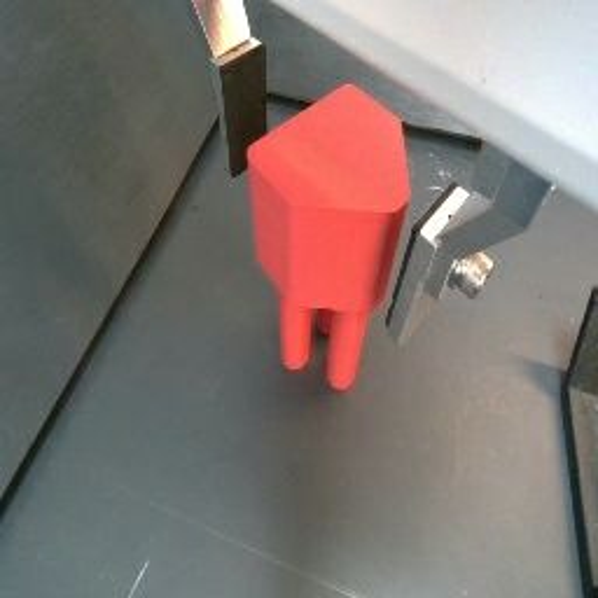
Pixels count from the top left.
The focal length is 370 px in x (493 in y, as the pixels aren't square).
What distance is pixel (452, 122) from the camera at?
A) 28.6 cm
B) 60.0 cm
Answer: A
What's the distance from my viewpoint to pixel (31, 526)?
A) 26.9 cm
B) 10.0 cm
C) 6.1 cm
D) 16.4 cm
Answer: D
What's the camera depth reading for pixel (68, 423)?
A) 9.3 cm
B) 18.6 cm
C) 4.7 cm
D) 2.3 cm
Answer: B
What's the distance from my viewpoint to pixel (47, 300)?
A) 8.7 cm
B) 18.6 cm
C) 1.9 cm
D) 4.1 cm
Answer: B
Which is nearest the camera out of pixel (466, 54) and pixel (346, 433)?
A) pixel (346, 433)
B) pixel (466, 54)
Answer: B
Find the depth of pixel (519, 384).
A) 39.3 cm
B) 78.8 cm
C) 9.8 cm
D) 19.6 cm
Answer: D
